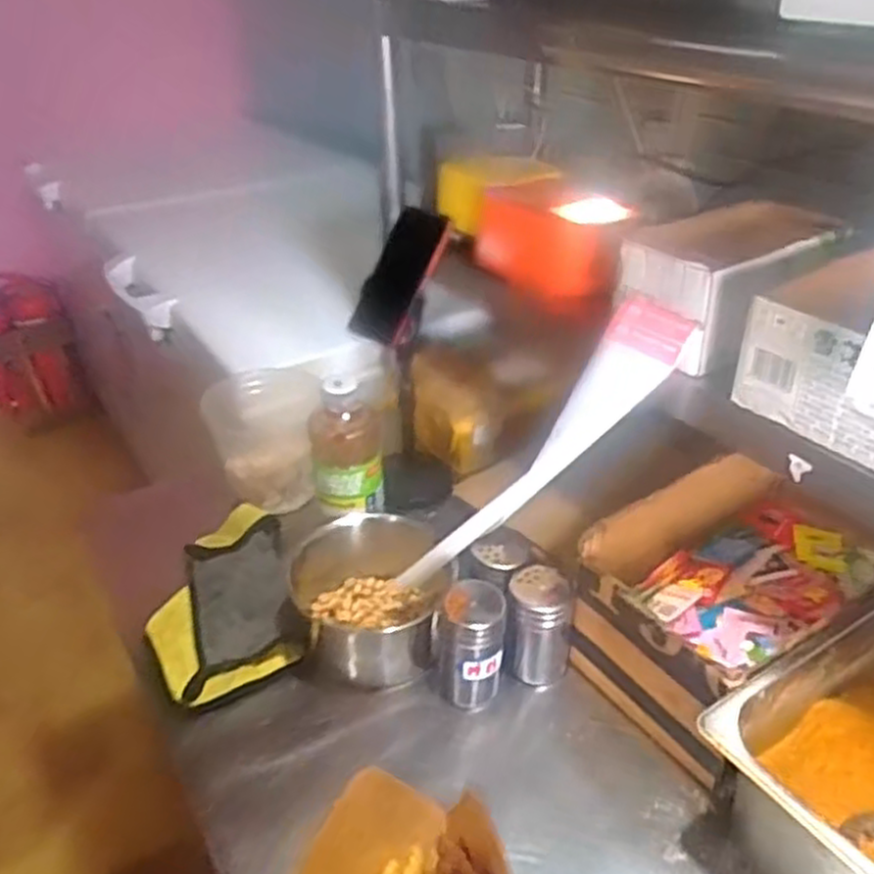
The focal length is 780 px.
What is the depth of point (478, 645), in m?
0.745
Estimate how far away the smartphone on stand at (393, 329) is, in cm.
100.9
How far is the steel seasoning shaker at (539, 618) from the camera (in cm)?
80.0
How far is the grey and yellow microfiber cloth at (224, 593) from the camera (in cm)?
87.5
